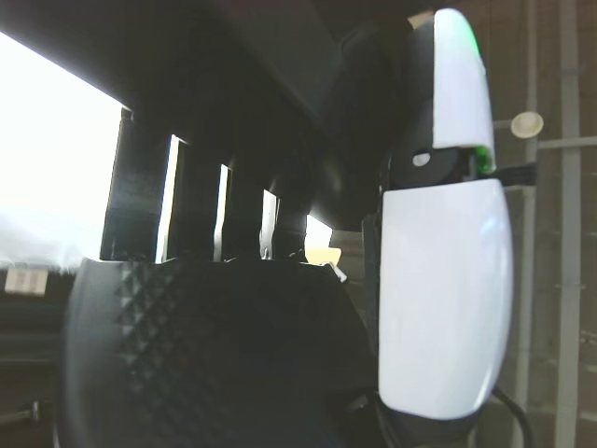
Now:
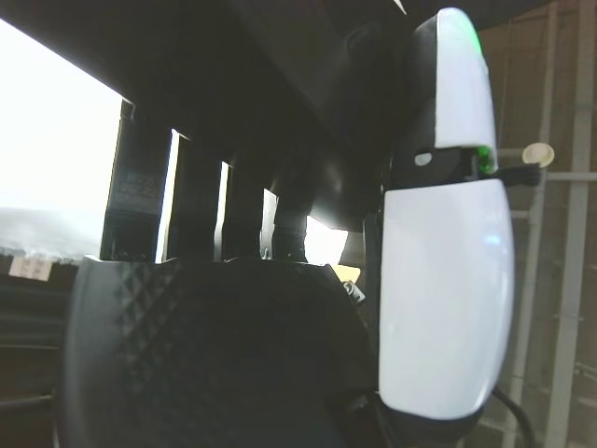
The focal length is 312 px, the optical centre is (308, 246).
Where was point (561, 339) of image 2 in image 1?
[564, 309]
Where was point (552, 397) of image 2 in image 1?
[560, 367]
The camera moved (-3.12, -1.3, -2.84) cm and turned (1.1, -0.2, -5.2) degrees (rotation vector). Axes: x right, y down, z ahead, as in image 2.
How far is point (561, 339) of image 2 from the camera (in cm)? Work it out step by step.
Same point in image 1: (564, 309)
Lens distortion: too large to triangulate
Estimated depth ≈ 197.4 cm
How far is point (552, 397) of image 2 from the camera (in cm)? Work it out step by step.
Same point in image 1: (560, 367)
Lens distortion: too large to triangulate
Estimated depth ≈ 191.7 cm
